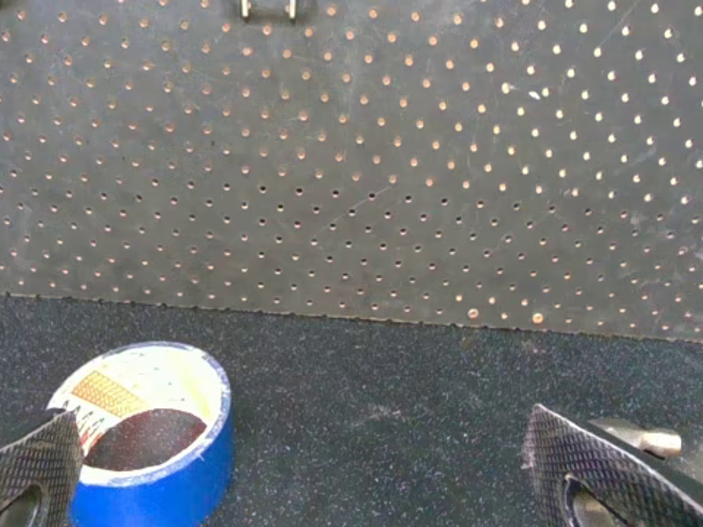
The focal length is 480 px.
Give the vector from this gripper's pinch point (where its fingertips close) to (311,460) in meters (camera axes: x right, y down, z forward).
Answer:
(-0.013, 0.079, 0.168)

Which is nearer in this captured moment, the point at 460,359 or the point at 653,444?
the point at 653,444

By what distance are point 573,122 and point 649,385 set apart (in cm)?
19.3

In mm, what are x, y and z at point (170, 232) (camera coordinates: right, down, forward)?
(-136, -24, 348)

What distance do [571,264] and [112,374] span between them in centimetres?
32.7

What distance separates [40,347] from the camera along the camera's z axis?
0.32 m

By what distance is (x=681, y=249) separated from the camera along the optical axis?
37.7 cm

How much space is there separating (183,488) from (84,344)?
6.74 inches

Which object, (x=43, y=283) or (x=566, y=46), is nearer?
(x=566, y=46)

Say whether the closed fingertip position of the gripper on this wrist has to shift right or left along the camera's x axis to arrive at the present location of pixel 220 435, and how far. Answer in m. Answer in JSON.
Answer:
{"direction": "left", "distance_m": 0.054}

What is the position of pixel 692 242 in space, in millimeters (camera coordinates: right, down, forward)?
(247, -15, 375)

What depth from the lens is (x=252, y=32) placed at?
0.970 ft

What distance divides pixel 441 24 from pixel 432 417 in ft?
0.80

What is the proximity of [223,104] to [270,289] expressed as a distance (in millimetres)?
141

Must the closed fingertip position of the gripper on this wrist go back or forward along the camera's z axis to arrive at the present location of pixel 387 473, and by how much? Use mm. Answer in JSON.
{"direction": "forward", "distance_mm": 168}

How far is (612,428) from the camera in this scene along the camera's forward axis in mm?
294

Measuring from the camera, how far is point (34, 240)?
0.34 m

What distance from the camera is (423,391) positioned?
32.6 cm

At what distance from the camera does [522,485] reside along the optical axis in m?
0.27

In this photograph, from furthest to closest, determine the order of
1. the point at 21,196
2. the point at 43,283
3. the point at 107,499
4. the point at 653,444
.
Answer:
the point at 43,283
the point at 21,196
the point at 653,444
the point at 107,499

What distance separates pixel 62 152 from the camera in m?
0.32

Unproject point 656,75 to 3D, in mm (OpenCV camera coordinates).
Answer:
(191, -119, 323)

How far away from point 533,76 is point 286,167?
0.17 metres

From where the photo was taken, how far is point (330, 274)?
36.9cm

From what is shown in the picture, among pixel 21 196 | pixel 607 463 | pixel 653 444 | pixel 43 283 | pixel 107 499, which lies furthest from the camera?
pixel 43 283

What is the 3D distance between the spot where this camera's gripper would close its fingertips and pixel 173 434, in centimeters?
20.7

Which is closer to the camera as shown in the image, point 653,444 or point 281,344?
point 653,444
